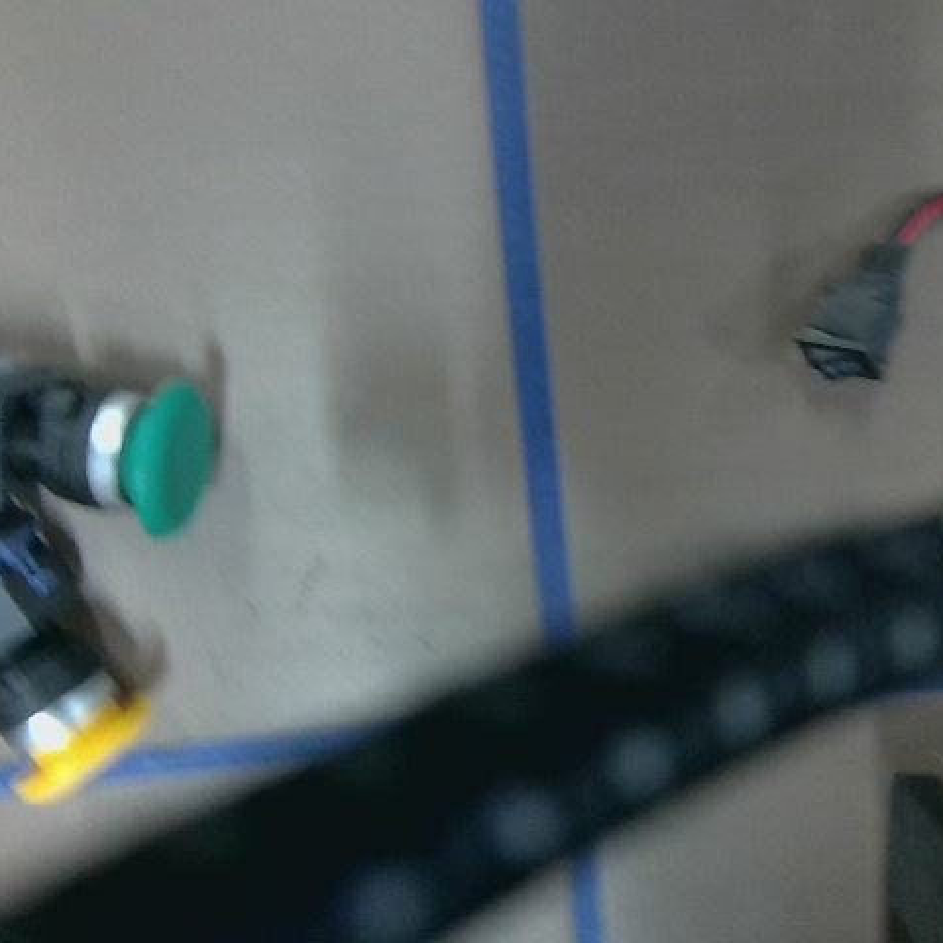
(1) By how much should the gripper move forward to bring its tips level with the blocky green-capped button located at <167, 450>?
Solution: 6.2 centimeters.
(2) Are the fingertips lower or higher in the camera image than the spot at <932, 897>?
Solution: Higher.
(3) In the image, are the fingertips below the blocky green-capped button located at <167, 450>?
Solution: Yes.
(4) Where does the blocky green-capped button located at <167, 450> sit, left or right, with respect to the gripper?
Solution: Left.
